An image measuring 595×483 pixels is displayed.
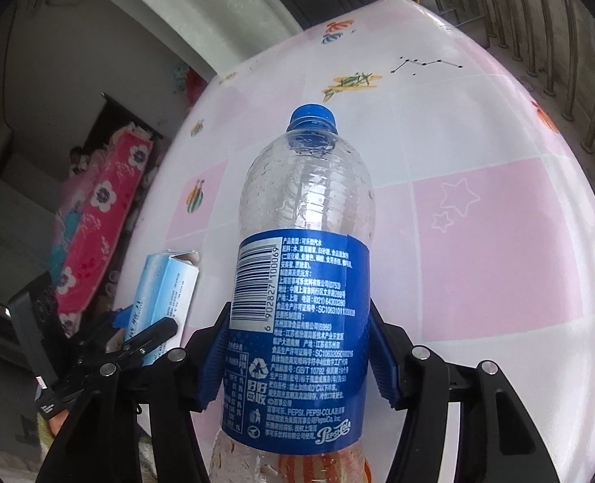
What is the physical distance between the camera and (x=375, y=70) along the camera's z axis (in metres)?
0.215

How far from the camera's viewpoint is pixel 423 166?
14.4 cm

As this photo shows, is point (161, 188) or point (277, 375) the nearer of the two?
point (277, 375)

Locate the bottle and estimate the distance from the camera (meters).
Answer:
[305,284], 0.086 meters

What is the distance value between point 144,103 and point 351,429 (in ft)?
8.021

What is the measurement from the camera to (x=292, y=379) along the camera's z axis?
2.88 inches

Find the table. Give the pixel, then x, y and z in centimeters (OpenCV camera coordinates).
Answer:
(494, 240), at (10.4, -0.1, 10.1)

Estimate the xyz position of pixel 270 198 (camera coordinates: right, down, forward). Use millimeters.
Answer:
(-12, -18, 105)

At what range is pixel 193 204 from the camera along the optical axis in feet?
0.948

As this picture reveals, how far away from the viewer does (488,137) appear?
12.1 centimetres

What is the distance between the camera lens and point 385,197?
151 millimetres

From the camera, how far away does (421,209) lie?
0.134m

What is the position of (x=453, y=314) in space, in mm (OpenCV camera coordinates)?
(77, 36, 102)

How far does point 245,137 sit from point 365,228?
243mm

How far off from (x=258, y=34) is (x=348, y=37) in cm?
60.9

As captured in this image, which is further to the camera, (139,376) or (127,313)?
(127,313)

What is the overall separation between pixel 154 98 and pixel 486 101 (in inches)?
90.16

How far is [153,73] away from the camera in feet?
4.499

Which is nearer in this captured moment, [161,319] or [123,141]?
[161,319]

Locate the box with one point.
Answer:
[165, 293]
